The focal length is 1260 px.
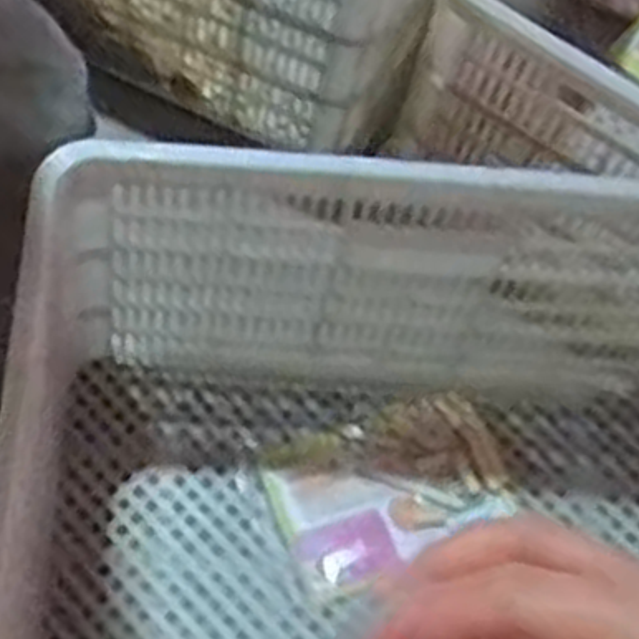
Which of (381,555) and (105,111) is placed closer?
(381,555)

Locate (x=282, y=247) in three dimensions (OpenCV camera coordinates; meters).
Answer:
(-0.031, -0.061, 1.050)

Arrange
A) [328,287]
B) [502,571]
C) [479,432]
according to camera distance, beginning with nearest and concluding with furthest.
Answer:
1. [502,571]
2. [328,287]
3. [479,432]

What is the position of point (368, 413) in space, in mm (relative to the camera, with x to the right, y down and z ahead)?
(44, 86, 1214)

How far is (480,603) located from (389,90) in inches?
38.50

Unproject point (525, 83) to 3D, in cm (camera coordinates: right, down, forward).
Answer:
(18.0, -20.7, 110.1)

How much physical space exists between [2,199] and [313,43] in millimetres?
339

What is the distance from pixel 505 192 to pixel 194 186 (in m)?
0.242

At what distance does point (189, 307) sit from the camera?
1124 millimetres

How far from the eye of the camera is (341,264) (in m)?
1.073

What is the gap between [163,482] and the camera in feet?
3.758

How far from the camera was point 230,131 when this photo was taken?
1373mm

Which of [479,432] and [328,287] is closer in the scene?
[328,287]

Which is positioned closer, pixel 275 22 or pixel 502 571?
pixel 502 571

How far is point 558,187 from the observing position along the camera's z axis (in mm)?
986

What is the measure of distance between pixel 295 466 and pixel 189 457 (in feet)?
0.320

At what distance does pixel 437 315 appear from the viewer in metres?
1.140

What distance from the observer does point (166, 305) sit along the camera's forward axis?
1.123 m

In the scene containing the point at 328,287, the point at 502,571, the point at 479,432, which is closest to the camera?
the point at 502,571

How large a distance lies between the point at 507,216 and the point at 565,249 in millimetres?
73

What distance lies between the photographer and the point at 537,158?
3.799 feet

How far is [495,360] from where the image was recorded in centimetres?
119.4

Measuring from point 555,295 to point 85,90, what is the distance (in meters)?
0.520
